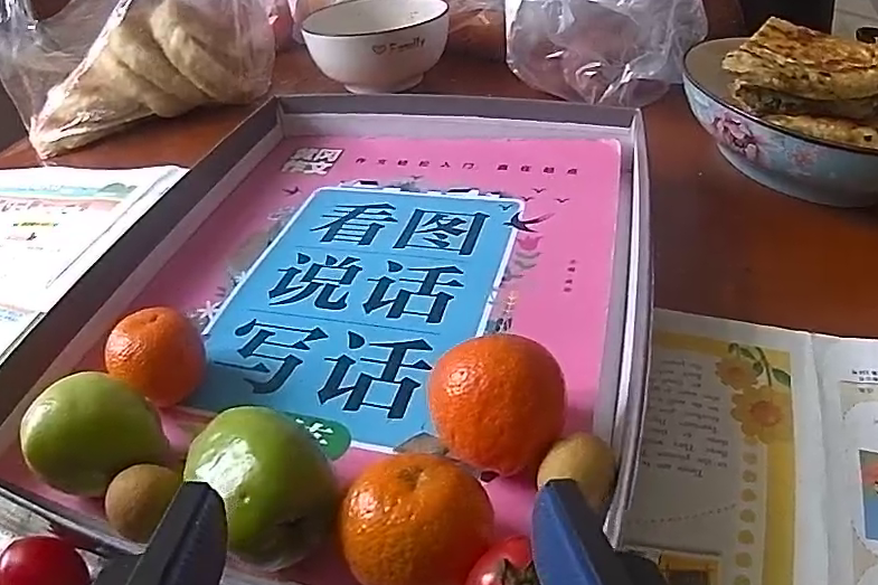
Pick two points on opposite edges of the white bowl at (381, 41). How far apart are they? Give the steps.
Actual size: about 10.1 cm
Opposite edges: (307, 47), (445, 41)
Size in pixels = sqrt((445 - 307)^2 + (47 - 41)^2) = 138 px
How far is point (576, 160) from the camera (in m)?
0.36
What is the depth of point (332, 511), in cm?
18.2
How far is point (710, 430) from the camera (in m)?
0.23
